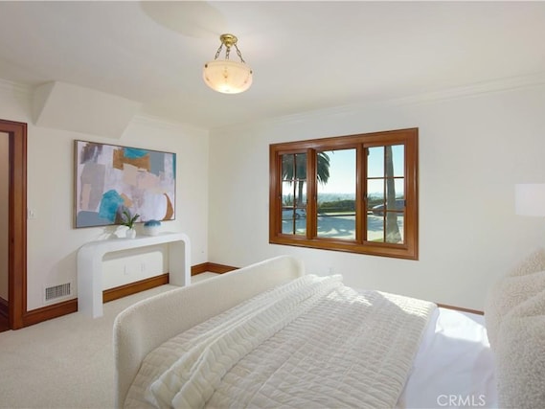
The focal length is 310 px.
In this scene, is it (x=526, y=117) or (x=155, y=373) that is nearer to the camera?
(x=155, y=373)

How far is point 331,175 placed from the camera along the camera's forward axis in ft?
13.6

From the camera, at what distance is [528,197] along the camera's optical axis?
2.32m

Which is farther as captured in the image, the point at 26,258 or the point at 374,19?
the point at 26,258

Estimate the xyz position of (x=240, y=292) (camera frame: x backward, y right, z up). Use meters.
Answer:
(-2.14, -0.22, -0.61)

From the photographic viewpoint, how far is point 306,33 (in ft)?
6.79

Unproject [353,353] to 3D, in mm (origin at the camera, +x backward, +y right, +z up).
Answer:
(-1409, 374, -686)

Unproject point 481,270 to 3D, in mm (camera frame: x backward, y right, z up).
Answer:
(-3135, 2139, -676)

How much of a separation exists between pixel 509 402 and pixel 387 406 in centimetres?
37

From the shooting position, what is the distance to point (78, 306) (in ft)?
11.6

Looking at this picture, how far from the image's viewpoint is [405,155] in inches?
140

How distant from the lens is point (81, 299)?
11.4ft

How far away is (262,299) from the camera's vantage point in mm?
2038

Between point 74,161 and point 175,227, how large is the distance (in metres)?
1.67

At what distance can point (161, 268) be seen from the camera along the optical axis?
4547 millimetres

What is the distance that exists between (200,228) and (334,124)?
2.73 m

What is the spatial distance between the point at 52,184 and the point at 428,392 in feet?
12.5

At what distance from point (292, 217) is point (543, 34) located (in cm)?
316

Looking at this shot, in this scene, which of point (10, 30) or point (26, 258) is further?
point (26, 258)

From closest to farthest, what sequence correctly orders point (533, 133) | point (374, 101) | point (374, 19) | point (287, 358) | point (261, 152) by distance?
1. point (287, 358)
2. point (374, 19)
3. point (533, 133)
4. point (374, 101)
5. point (261, 152)

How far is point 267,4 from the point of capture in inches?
69.4

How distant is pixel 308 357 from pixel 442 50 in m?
2.37

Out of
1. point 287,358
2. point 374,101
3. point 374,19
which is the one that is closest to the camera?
point 287,358
